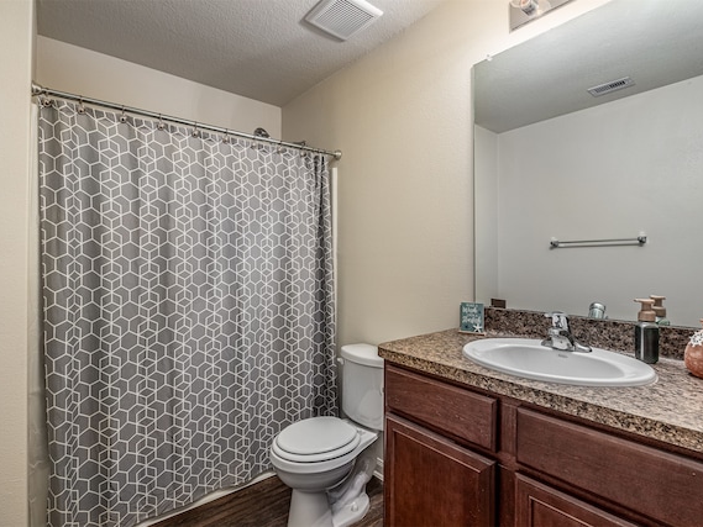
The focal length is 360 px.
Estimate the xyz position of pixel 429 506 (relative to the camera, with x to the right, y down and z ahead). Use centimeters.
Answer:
(24, 73, 109)

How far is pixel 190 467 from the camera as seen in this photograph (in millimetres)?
1815

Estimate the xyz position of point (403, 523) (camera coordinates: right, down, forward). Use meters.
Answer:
(0.17, 0.85, 1.18)

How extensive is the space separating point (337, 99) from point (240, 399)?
1.88m

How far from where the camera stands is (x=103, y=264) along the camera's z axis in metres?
1.61

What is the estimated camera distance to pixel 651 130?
1.13 meters

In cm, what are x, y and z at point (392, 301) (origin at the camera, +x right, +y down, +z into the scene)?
(22, 21, 197)

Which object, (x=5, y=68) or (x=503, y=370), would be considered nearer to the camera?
(x=503, y=370)

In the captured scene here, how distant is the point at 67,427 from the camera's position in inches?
60.2

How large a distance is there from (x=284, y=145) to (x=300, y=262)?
684 mm

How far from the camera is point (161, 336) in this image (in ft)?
5.74

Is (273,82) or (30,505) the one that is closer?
(30,505)

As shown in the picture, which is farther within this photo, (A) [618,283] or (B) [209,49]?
(B) [209,49]

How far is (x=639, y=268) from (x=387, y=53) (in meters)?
1.60

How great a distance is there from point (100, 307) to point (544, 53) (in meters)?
2.10

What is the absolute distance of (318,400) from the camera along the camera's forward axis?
88.4 inches

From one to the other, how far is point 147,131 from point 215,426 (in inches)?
58.4

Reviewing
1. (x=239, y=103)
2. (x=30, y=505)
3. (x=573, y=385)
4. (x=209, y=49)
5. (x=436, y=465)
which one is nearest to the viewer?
(x=573, y=385)

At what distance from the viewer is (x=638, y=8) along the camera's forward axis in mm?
1170

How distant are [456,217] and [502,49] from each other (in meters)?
0.71

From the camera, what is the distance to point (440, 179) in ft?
5.61

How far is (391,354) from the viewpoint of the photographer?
4.03ft

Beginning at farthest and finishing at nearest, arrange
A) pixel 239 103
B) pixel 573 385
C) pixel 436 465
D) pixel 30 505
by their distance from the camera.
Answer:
pixel 239 103
pixel 30 505
pixel 436 465
pixel 573 385
